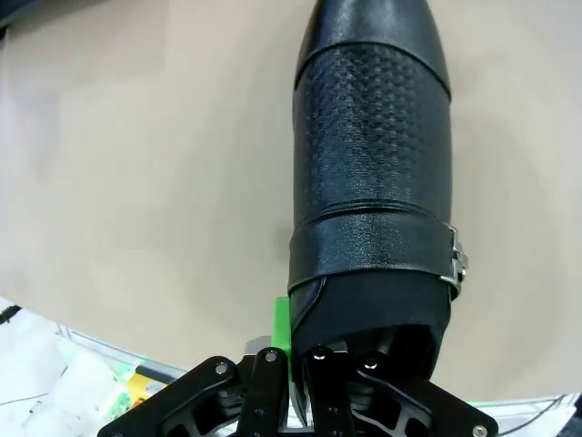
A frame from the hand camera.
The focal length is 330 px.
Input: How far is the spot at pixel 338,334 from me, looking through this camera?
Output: Roughly 3.9 inches from the viewpoint.
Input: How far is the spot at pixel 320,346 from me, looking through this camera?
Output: Roughly 4.1 inches from the viewpoint.
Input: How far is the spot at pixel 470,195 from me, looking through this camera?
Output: Roughly 7.3 inches from the viewpoint.
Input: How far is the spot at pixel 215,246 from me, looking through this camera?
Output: Roughly 9.3 inches from the viewpoint.
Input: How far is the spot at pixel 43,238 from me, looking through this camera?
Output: Roughly 11.1 inches from the viewpoint.
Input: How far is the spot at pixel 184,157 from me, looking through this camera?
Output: Roughly 8.5 inches from the viewpoint.
